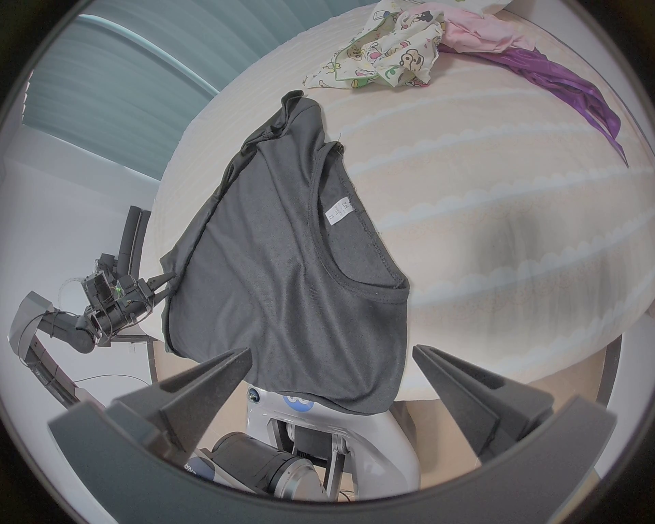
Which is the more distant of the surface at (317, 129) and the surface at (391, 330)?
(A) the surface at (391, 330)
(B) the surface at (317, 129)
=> B
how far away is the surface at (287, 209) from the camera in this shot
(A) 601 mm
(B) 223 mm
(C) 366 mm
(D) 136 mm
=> B
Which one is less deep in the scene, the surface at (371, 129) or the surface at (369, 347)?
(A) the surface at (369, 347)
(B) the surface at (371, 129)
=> A
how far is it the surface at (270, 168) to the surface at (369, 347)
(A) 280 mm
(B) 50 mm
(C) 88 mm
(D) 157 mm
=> A
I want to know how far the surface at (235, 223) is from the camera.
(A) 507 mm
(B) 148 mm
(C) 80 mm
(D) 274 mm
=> D
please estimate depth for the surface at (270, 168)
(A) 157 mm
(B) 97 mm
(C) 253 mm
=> C
